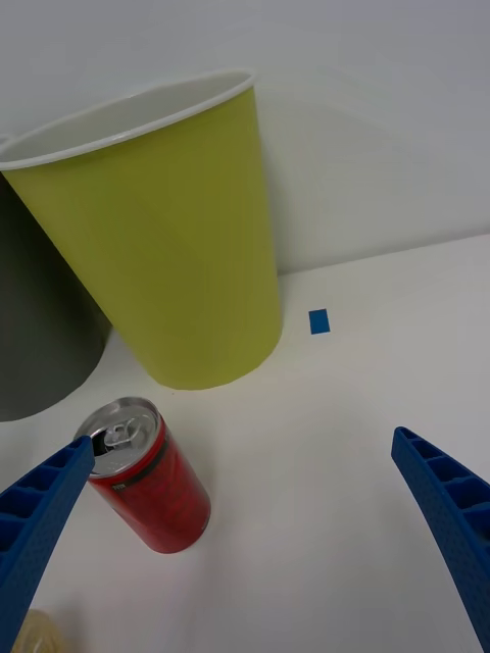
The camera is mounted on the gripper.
[request] How wide does the red can seen at (145, 488) measure?
[reply] I'd put it at 4.9 cm.
[request] So how far is the light green bin seen at (162, 236) from the red can seen at (145, 488)?
[reply] They're about 15.7 cm apart.
[request] Which one is closer to the lens, the light green bin seen at (162, 236) or the red can seen at (145, 488), in this image?
[reply] The red can, by the look of it.
